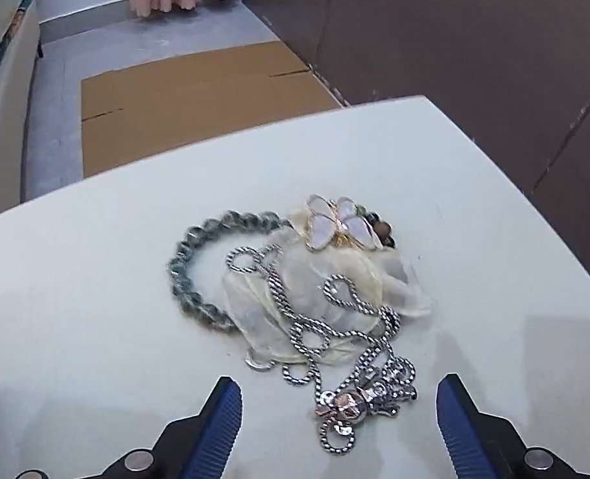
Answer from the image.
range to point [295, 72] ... 115.0 centimeters
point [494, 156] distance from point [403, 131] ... 48.5 centimeters
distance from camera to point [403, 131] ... 26.7 centimeters
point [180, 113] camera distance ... 98.2 centimeters
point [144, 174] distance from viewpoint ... 22.0 centimeters
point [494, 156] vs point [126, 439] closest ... point [126, 439]
